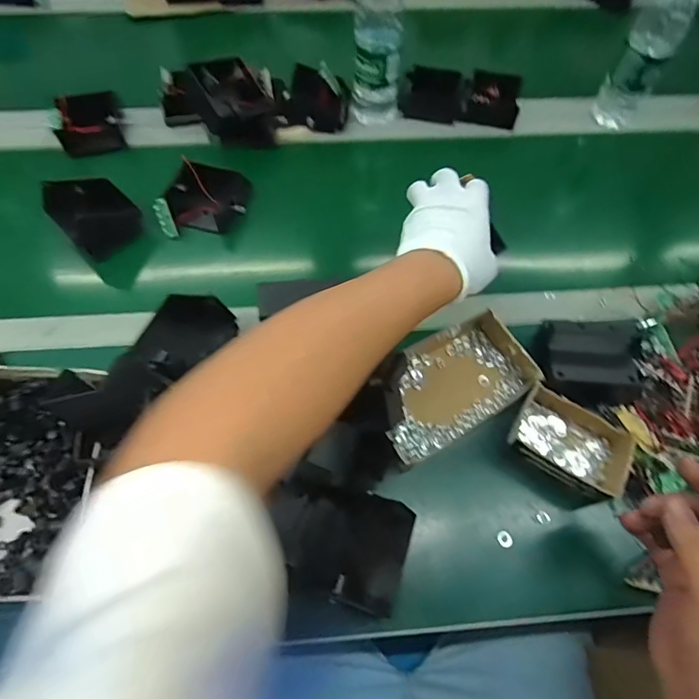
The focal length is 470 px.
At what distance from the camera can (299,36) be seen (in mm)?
864

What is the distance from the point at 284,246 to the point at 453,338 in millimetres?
464

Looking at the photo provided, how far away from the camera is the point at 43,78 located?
0.905 meters

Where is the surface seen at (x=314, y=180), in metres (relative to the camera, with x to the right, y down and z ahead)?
(-0.058, -0.284, 0.775)

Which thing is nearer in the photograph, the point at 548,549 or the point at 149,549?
the point at 149,549

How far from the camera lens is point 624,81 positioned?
64.3 centimetres

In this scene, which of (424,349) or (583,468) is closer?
(583,468)

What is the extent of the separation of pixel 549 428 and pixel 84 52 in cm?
105.1

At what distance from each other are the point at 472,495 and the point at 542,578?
91mm

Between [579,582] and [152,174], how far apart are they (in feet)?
2.520

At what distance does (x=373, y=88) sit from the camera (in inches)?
26.06

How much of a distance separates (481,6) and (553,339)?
2.717 ft

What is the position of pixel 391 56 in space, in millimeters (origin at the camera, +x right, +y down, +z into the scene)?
(58, -401, 623)

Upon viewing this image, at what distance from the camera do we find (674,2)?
579mm

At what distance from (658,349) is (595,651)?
356 millimetres

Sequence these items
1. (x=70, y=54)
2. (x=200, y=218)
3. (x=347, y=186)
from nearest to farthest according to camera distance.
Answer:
1. (x=200, y=218)
2. (x=347, y=186)
3. (x=70, y=54)

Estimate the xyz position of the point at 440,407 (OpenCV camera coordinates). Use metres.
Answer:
(0.098, 0.062, 0.503)

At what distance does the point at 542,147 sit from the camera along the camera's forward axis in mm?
835

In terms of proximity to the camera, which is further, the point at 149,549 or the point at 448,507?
the point at 448,507

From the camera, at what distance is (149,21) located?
866 mm

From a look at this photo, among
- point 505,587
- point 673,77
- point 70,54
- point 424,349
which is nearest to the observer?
point 505,587

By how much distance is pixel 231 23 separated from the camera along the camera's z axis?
2.871 ft

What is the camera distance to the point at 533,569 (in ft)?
1.430
